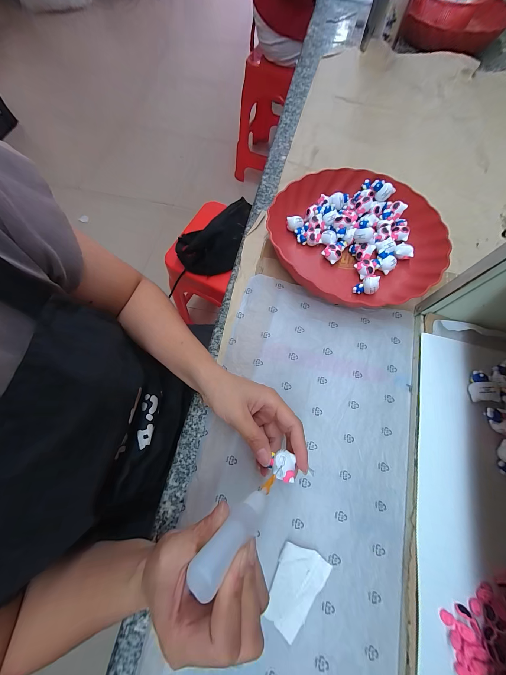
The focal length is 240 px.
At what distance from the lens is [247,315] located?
326mm

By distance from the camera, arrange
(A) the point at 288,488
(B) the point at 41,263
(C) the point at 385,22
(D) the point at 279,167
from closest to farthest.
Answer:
1. (B) the point at 41,263
2. (A) the point at 288,488
3. (D) the point at 279,167
4. (C) the point at 385,22

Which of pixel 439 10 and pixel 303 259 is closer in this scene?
pixel 303 259

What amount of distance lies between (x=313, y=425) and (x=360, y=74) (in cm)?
79.2

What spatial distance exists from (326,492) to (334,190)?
1.408 ft

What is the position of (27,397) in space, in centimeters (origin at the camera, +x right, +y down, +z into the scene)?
(-17.1, 4.5, 17.9)

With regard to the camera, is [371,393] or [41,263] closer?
[41,263]

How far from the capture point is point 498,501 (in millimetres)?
245

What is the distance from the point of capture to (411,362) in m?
0.307

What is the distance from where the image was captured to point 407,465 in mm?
267

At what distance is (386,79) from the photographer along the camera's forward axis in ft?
1.768

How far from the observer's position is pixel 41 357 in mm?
182

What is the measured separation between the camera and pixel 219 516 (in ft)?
0.518

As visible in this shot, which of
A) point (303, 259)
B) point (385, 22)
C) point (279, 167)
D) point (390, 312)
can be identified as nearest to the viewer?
point (390, 312)

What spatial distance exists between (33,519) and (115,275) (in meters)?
0.261

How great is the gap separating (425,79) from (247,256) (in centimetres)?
60.4

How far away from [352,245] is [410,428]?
0.263 meters

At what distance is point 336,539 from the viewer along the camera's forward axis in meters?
0.240

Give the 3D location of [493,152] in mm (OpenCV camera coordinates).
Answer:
(449, -345, 441)

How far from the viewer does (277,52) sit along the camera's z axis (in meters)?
1.033

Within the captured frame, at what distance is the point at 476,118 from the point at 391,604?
79.5 centimetres

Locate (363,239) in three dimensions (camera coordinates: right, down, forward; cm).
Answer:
(16.0, -14.1, 34.1)

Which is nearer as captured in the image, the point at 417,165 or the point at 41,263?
the point at 41,263
